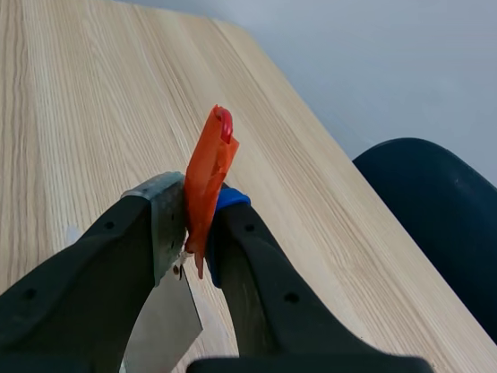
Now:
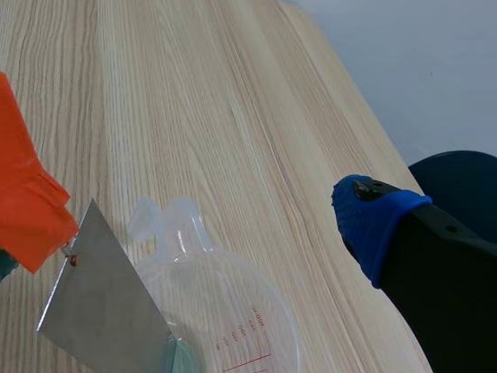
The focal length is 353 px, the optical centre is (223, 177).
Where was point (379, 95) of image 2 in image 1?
[323, 95]
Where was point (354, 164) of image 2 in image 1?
[297, 165]
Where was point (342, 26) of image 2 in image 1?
[277, 35]
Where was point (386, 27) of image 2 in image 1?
[317, 31]
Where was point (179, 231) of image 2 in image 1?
hidden
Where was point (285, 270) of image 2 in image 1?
hidden
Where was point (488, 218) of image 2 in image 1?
[429, 197]
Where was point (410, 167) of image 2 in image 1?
[354, 159]
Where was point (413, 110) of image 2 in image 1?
[357, 106]
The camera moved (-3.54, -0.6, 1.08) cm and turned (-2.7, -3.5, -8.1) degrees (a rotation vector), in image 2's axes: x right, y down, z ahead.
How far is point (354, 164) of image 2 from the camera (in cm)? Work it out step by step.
Same point in image 1: (297, 165)
Lens distortion: small
With the camera's turn undone = (297, 165) rotated by (2.7, 3.5, 8.1) degrees = (322, 160)
Shift in x = 322 - 354 = -32 px
Pixels from centre = 322 - 223 = 99 px
Depth = (focal length × move right - pixels from centre × move ahead) / shift = (353 × (-3.54) - 99 × 1.08) / (-32) = (-1249.62 - 106.92) / (-32) = -1356.54 / (-32) = 42.4 cm
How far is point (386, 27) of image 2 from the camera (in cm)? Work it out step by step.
Same point in image 1: (317, 31)
Lens distortion: small
With the camera's turn undone = (317, 31) rotated by (2.7, 3.5, 8.1) degrees = (364, 25)
Shift in x = 364 - 386 = -22 px
Pixels from centre = 364 - 223 = 141 px
Depth = (focal length × move right - pixels from centre × move ahead) / shift = (353 × (-3.54) - 141 × 1.08) / (-22) = (-1249.62 - 152.28) / (-22) = -1401.9 / (-22) = 63.7 cm
